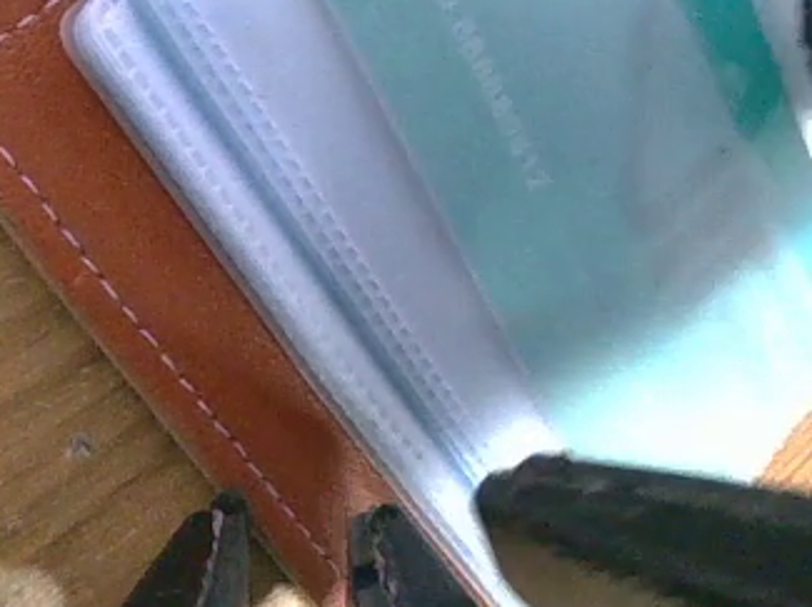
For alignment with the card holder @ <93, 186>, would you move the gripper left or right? left
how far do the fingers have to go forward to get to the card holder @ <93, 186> roughly 0.9 centimeters
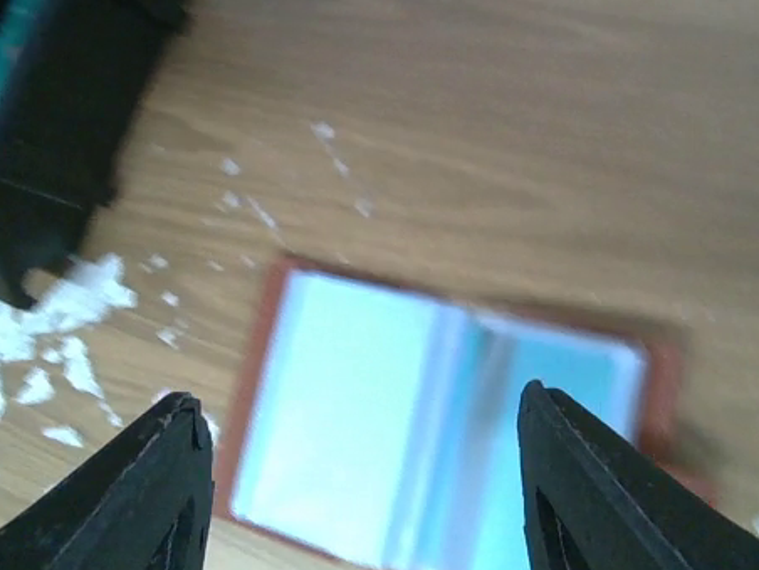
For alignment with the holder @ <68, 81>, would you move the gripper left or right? left
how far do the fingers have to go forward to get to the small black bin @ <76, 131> roughly 19.0 centimeters
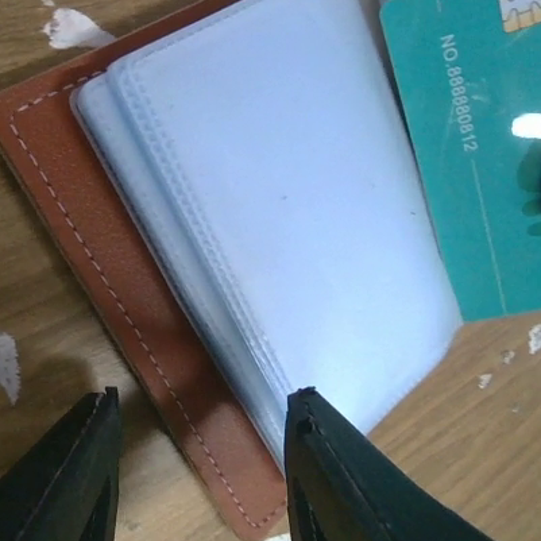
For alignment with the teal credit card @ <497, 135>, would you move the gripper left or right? right
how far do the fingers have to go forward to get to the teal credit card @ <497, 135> roughly 4.5 centimeters
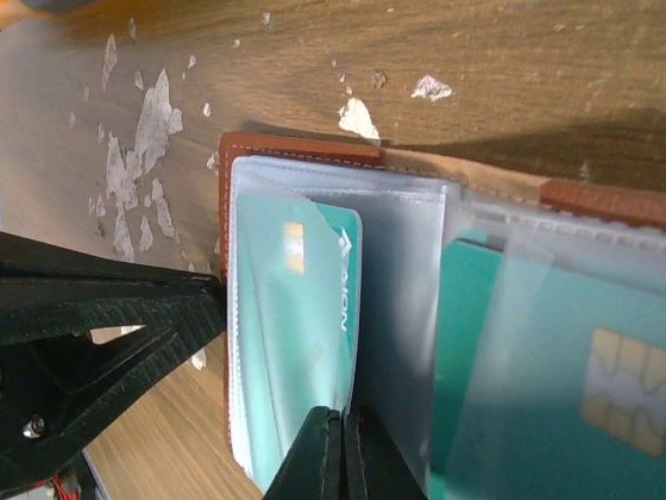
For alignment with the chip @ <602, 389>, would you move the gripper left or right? right
